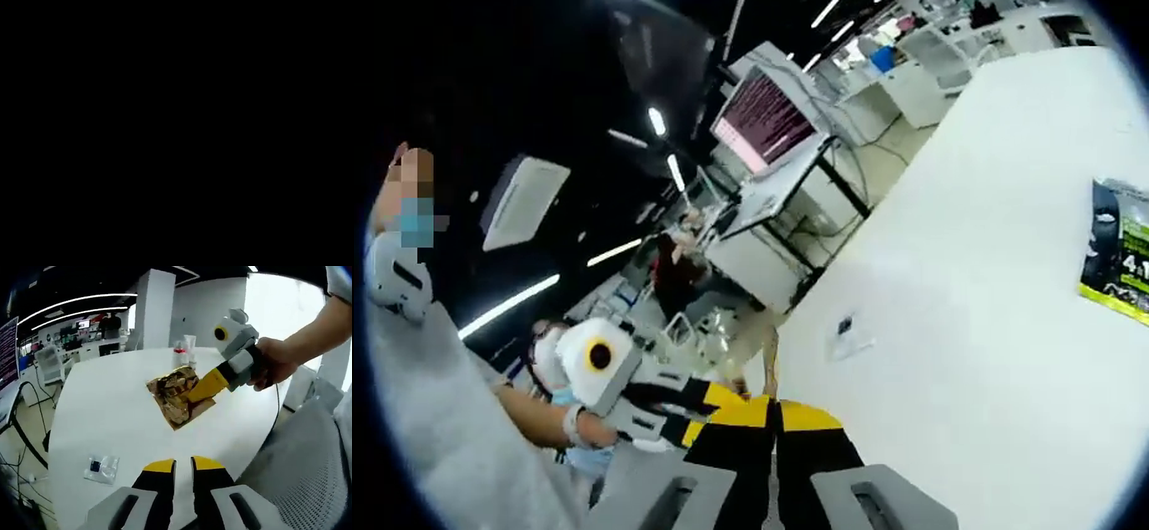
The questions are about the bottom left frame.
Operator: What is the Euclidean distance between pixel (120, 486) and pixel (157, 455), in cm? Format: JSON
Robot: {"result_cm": 9}
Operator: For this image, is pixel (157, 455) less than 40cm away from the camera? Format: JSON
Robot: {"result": true}
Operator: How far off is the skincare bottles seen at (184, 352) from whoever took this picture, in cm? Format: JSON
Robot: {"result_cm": 46}
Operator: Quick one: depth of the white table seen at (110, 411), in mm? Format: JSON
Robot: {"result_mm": 323}
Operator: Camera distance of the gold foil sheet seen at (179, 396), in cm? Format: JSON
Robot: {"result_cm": 14}
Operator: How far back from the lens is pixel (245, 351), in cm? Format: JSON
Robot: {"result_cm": 14}
